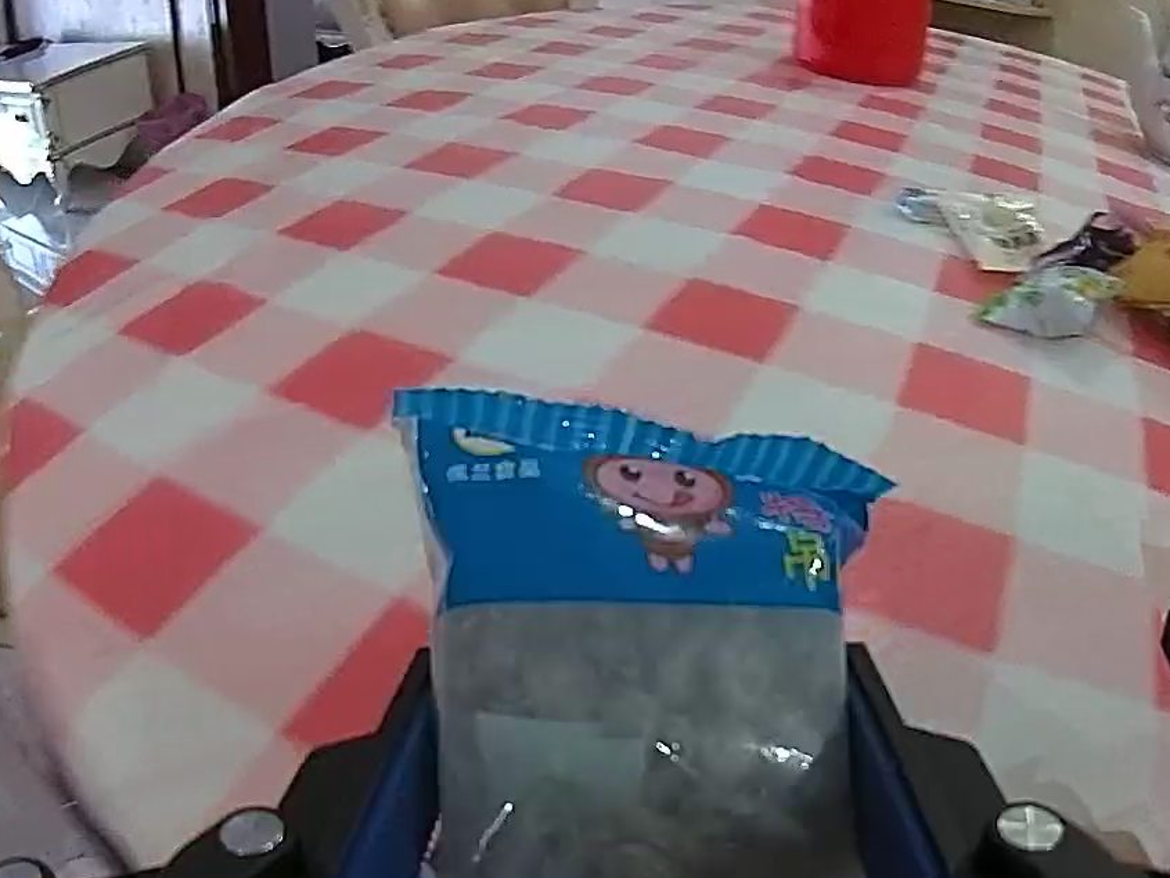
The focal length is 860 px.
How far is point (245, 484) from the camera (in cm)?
27.4
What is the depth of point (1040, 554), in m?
0.270
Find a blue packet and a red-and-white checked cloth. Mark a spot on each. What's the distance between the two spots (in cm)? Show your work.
Blue packet: pixel (636, 629), depth ≈ 10.4 cm
Red-and-white checked cloth: pixel (636, 209), depth ≈ 47.0 cm
Gap in the image plane ≈ 16.1 cm
Depth gap = 47.0 - 10.4 = 36.6 cm
Distance = √(gap in the image plane² + depth gap²) = √(16.1² + 36.6²) = 40.0 cm
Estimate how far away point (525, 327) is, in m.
0.364
